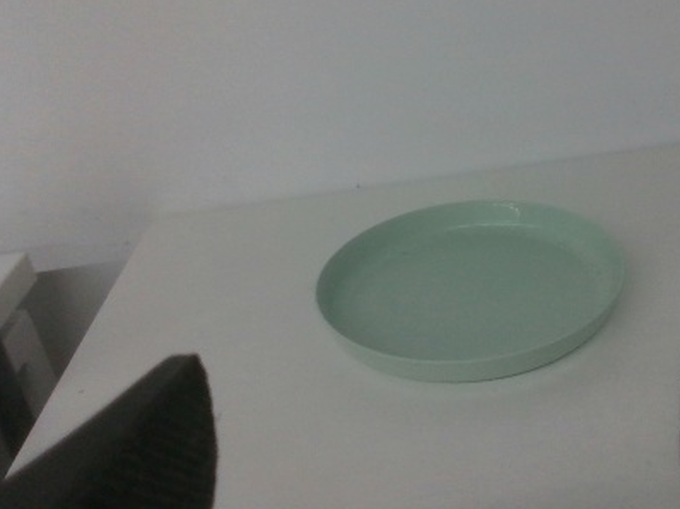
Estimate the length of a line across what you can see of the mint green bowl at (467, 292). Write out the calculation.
Real size ≈ 17.6 cm
Edge pixels: (316, 291), (617, 291)
Size in pixels = 617 - 316 = 301 px
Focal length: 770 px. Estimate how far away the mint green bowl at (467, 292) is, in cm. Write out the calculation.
Depth = focal length * real size / size in pixels = 770 * 17.6 / 301 = 45.0 cm
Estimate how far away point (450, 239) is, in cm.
53.0
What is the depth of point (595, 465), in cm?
32.6
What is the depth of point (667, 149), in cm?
62.8
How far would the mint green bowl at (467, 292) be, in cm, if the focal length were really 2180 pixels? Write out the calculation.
Depth = focal length * real size / size in pixels = 2180 * 17.6 / 301 = 127.5 cm
